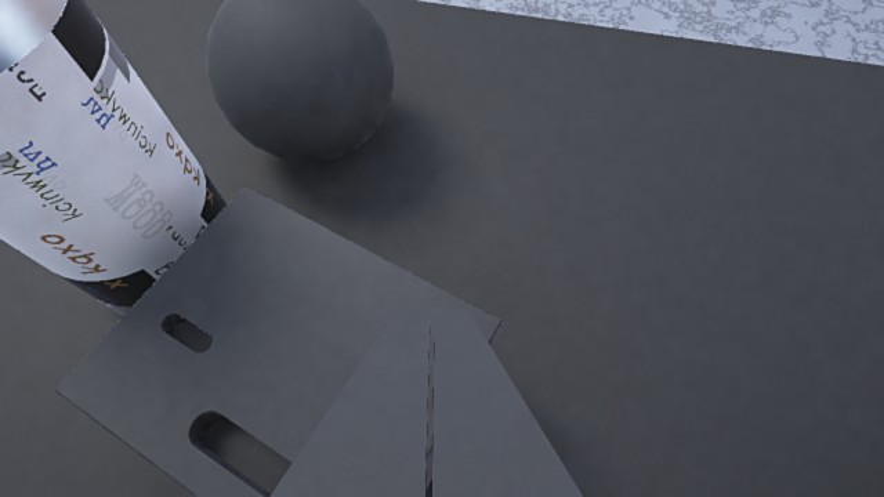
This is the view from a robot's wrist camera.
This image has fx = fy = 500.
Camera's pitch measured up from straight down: 29 degrees
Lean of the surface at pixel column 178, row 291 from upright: 90 degrees
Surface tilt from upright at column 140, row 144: 0 degrees
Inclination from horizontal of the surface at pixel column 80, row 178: 90 degrees
